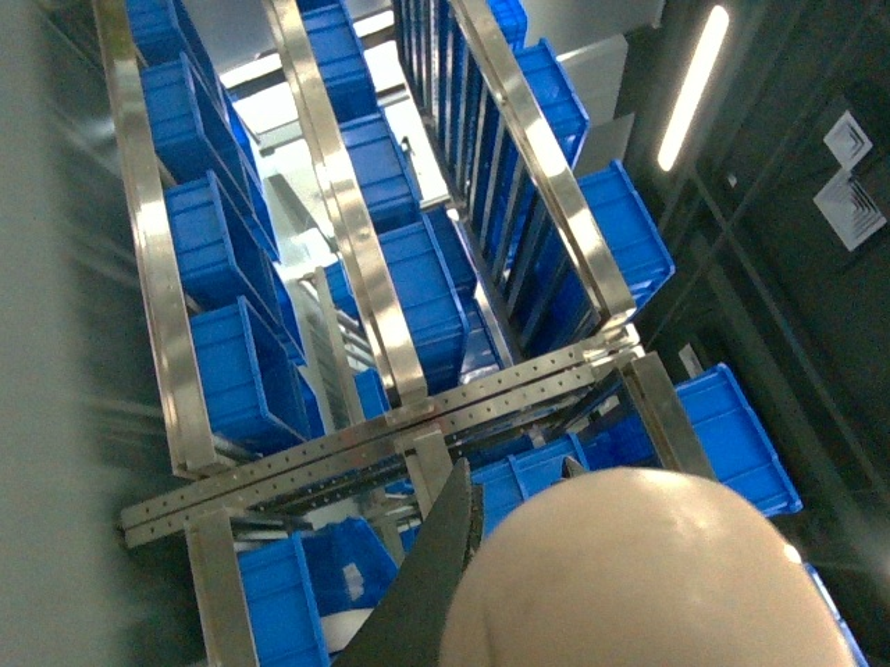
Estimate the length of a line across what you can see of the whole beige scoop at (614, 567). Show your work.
Real size ≈ 4.3 cm
Opposite edges: (469, 567), (801, 567)
Apparent size = 801 - 469 = 332 px
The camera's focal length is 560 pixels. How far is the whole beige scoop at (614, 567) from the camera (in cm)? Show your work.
Distance from the camera = focal length * real size / apparent size = 560 * 4.3 / 332 = 7.3 cm
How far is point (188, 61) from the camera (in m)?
1.86
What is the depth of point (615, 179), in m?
1.52
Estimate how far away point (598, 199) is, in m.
1.52
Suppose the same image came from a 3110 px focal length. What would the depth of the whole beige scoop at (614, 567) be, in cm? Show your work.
Distance from the camera = focal length * real size / apparent size = 3110 * 4.3 / 332 = 40.3 cm
